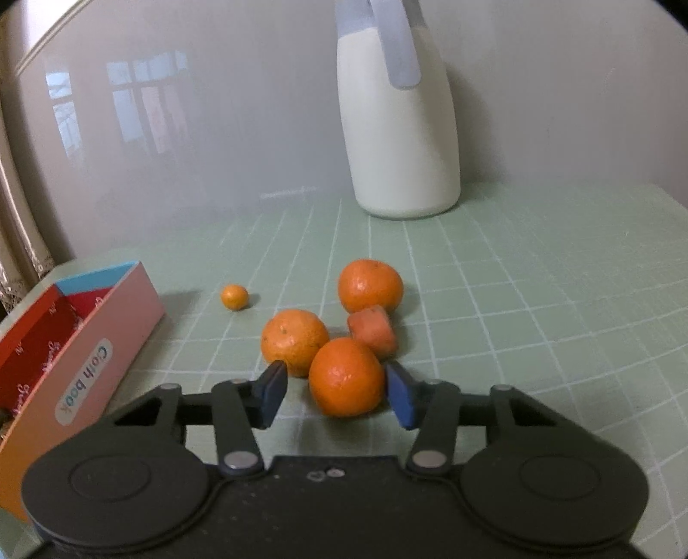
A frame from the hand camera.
the tiny orange fruit breadth - 2.6cm.
the box depth estimate - 16.9cm.
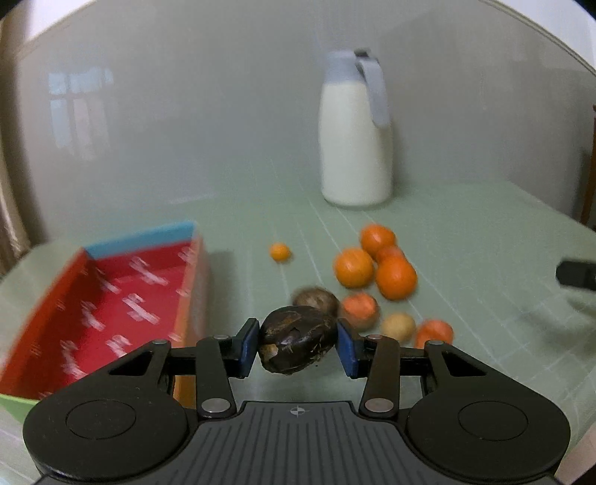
the green gridded table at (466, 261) depth estimate - 29.8cm.
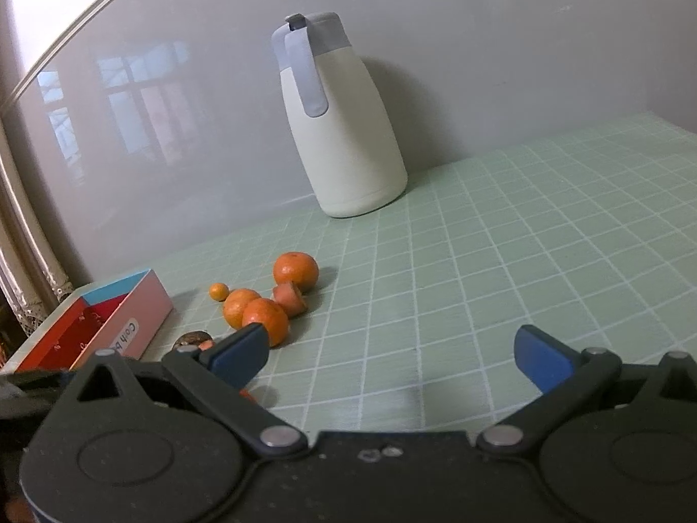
the white jug depth estimate - 44.3cm.
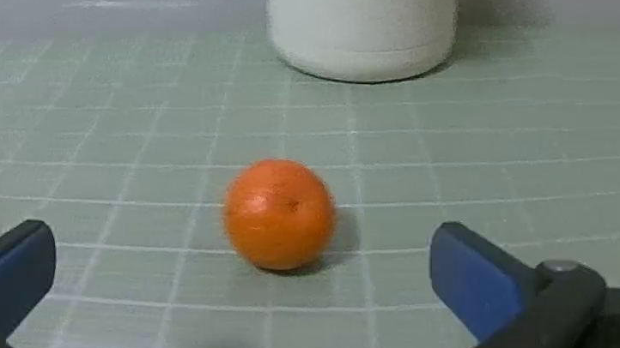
the round orange tangerine depth estimate - 23.1cm.
